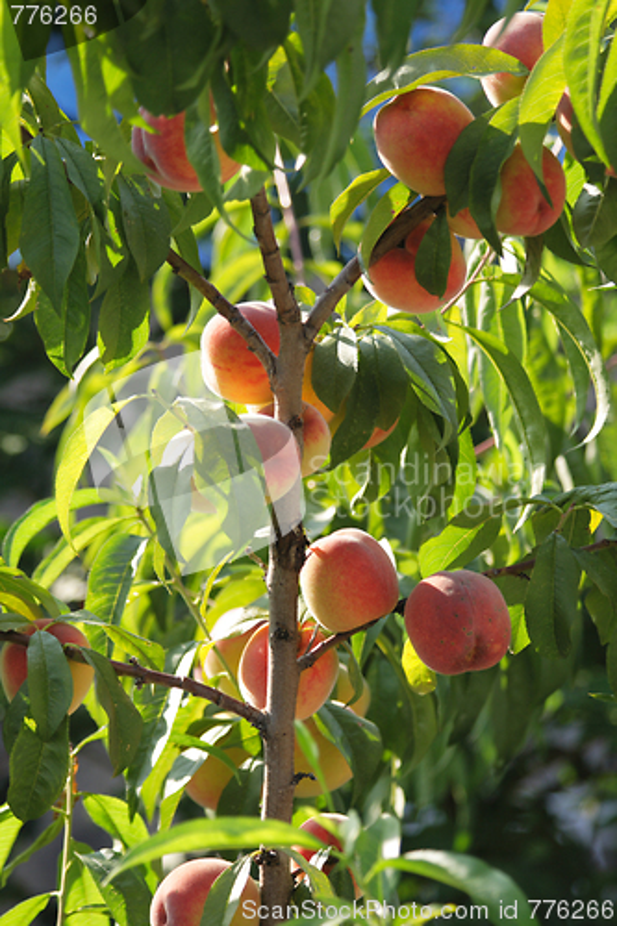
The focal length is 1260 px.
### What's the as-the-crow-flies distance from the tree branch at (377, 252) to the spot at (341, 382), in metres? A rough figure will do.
0.09 metres.

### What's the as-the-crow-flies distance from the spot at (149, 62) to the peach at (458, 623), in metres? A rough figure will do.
0.39 metres.

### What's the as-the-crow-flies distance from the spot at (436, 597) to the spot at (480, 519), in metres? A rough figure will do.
0.07 metres.

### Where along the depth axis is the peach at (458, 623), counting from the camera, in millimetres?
795 millimetres.

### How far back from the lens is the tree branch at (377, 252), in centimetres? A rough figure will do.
80 centimetres.

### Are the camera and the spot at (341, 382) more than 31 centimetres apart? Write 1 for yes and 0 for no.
1

